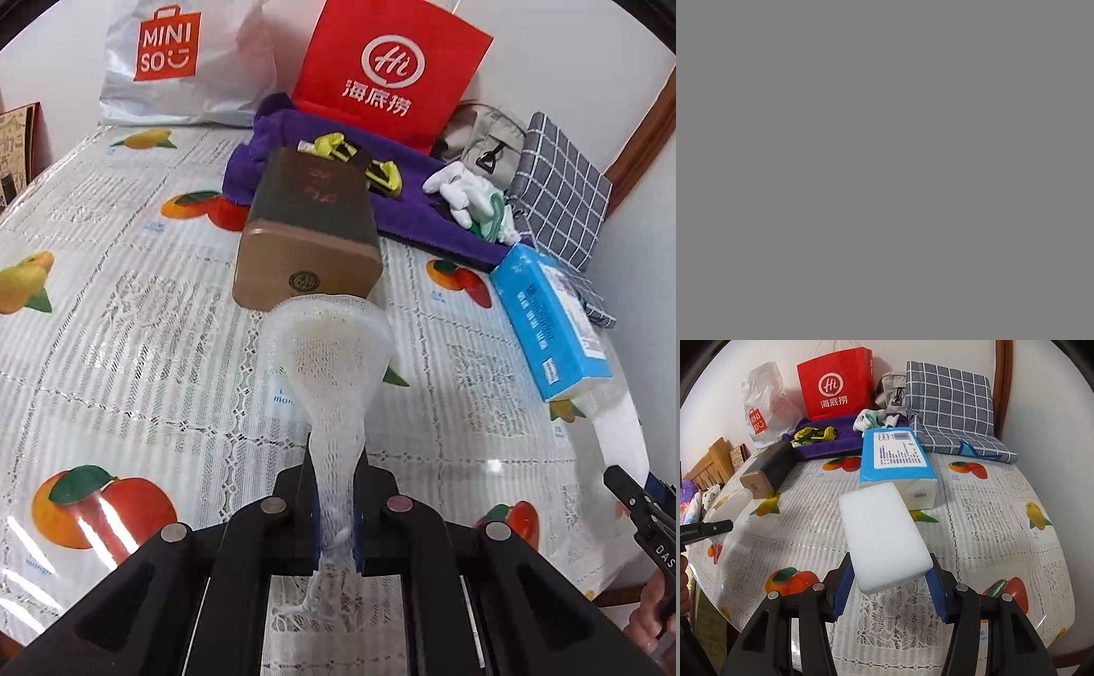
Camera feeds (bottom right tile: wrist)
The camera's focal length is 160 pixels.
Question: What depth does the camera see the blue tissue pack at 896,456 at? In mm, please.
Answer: It's roughly 194 mm from the lens.

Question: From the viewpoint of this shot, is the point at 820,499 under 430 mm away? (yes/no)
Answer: Yes.

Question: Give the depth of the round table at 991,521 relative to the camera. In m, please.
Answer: Close to 0.195 m.

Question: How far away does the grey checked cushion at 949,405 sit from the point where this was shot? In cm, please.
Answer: Somewhere near 33.8 cm.

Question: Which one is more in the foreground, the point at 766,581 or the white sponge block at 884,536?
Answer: That's the white sponge block at 884,536.

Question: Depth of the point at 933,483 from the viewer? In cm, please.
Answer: It's roughly 17.7 cm from the lens.

